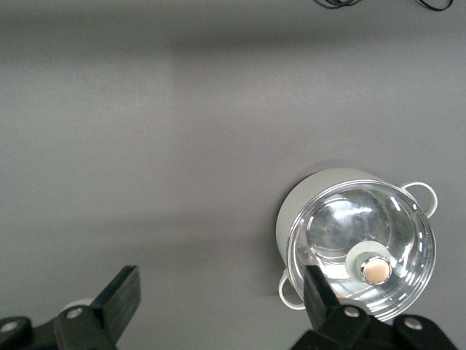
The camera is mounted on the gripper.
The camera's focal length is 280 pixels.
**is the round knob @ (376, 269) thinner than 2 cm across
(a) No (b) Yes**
(a)

